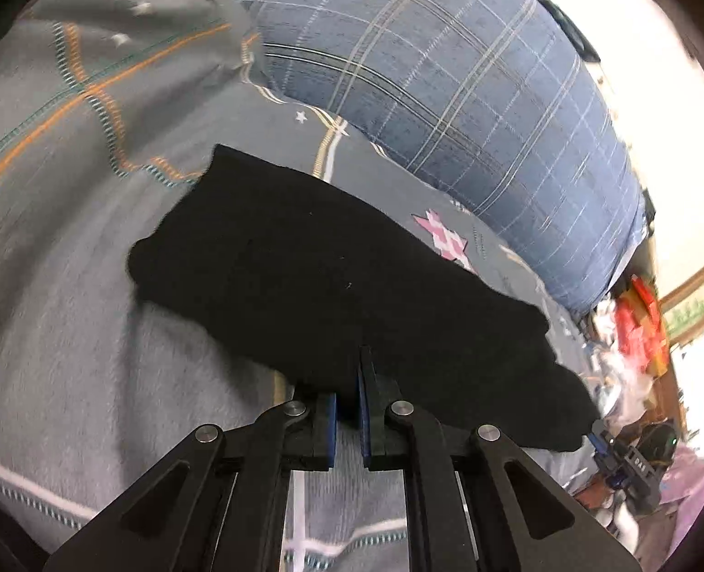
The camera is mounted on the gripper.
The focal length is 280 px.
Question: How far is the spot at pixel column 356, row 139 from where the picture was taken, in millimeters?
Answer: 328 millimeters.

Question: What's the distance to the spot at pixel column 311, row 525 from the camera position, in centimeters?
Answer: 9.9 centimeters.

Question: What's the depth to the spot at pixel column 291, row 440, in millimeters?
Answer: 70 millimeters.

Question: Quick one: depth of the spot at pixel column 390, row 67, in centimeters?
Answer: 29.4 centimeters.

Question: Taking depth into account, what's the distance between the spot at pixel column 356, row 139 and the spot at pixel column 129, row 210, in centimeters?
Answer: 28.5 centimeters.

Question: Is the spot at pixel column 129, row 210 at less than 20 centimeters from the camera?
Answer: Yes.

